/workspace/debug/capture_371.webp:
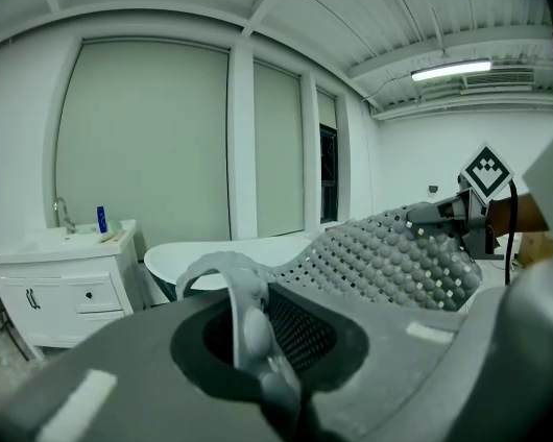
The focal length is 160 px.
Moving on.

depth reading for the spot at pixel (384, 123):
2.36 m
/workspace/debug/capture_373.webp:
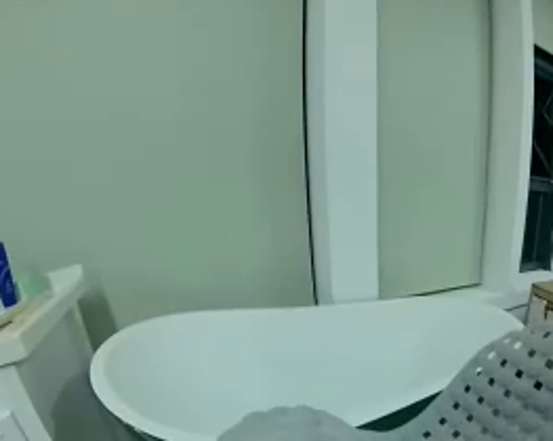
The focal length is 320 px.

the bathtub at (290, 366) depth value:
0.94 m
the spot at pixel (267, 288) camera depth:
1.18 m
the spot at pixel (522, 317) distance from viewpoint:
1.26 m
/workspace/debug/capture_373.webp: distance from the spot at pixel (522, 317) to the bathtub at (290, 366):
1.27 m
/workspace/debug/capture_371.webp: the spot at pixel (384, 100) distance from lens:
2.16 m
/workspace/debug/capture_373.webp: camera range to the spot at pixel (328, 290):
1.12 m
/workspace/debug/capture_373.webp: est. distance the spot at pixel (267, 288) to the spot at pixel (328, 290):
0.23 m
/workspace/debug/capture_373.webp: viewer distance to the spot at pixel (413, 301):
1.08 m
